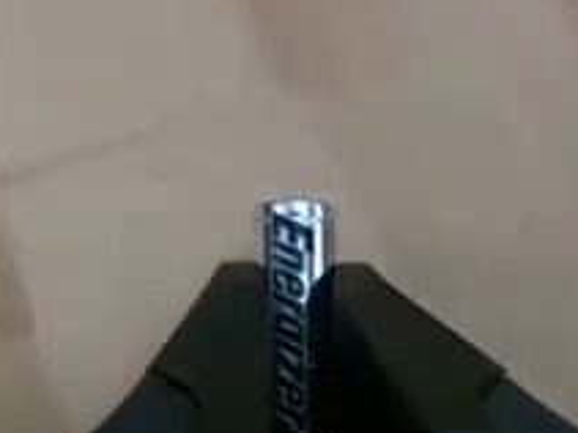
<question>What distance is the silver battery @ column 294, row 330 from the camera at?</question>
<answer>0.091 m</answer>
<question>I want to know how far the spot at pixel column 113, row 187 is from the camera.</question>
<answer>0.119 m</answer>
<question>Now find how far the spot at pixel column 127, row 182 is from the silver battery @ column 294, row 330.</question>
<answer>0.040 m</answer>
